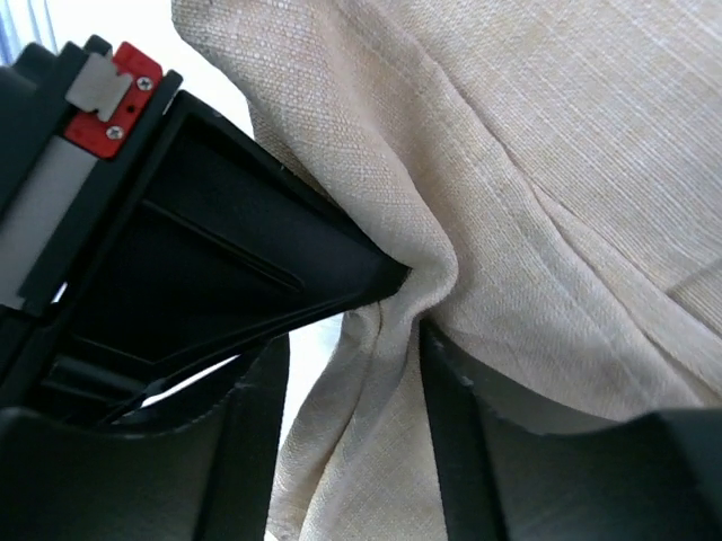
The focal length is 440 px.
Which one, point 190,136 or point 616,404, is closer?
point 190,136

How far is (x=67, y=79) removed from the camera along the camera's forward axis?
0.235 ft

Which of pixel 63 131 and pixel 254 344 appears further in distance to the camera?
pixel 254 344

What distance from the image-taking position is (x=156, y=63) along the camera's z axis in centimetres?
8.0

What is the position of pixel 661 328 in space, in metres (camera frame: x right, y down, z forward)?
(0.076, 0.014, 0.110)

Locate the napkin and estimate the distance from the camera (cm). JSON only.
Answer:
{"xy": [564, 168], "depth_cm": 11.2}

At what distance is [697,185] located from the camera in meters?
0.097

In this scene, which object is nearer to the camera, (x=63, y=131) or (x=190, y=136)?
(x=63, y=131)

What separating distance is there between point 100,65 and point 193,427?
0.062 metres

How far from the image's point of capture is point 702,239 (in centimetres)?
10.0

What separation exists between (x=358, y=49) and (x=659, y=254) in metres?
0.100

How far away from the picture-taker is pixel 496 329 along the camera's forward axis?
0.454 ft

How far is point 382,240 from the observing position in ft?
0.424

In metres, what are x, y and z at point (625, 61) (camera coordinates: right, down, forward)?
(0.060, -0.047, 0.098)

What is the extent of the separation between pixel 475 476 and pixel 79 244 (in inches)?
3.32

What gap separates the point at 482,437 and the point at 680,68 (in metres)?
0.088

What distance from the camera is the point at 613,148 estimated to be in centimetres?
10.5

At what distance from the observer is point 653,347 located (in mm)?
112
